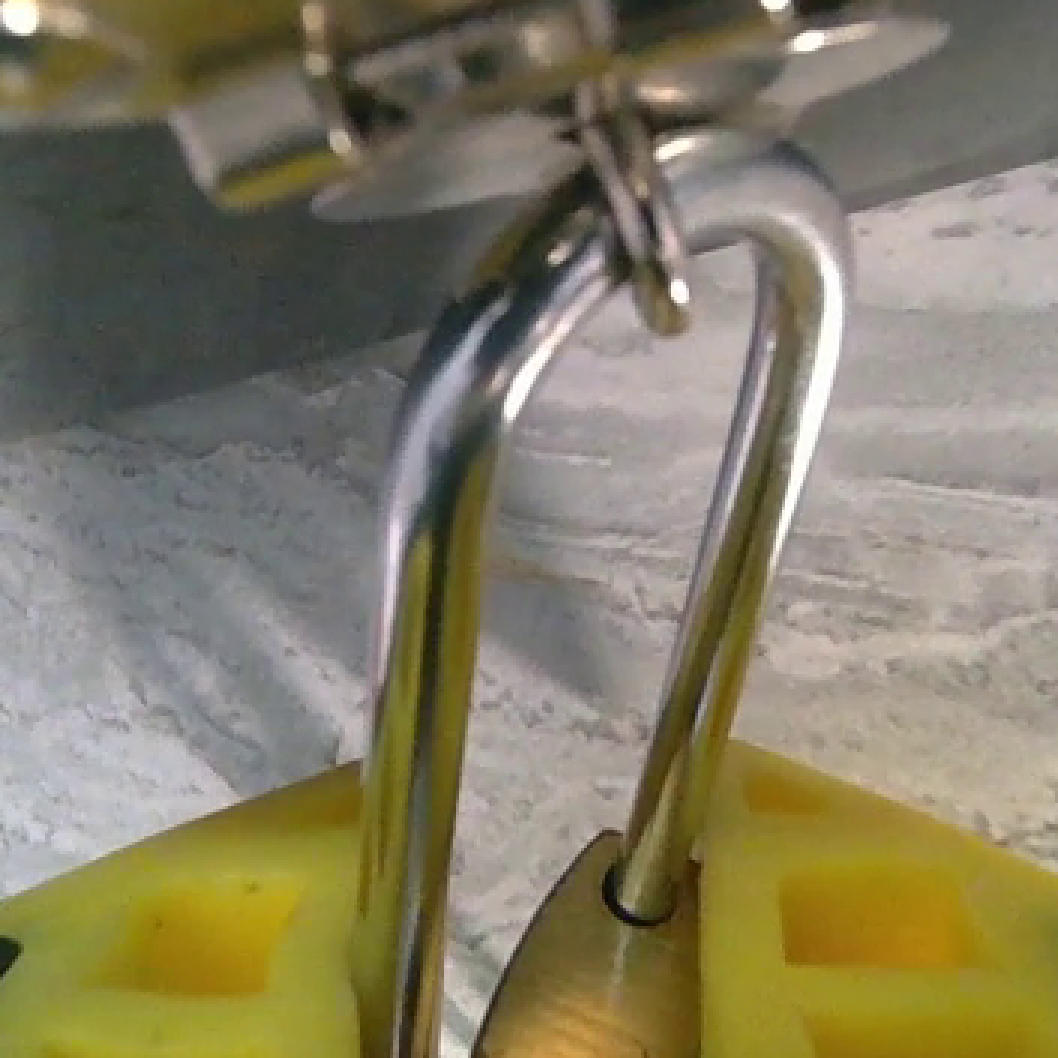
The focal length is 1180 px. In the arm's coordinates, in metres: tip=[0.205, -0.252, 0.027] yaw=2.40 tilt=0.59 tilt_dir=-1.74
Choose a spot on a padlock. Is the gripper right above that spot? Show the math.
Padlock: pixel (579, 1035)
Going straight down, the gripper lands at: (585, 767)
Offset right in the image ≈ 0.009 m
Offset up in the image ≈ -0.007 m
Image right, in the arm's axes = (cos(yaw), sin(yaw)) = (cos(2.40), sin(2.40)) = (-0.737, 0.675)
Image up, in the arm's axes = (-sin(yaw), cos(yaw)) = (-0.675, -0.737)
Move = offset right × image right + offset up × image up = 0.009 × (-0.737, 0.675) + (-0.007) × (-0.675, -0.737) = (-0.002, 0.011) m
New position = tip + move = (0.205, -0.252) + (-0.002, 0.011) = (0.203, -0.241) m
Length of the move = √((-0.002)² + 0.011²) = 0.011 m
Lined up (within 0.02 m)? 0.011 < 0.02, so yes
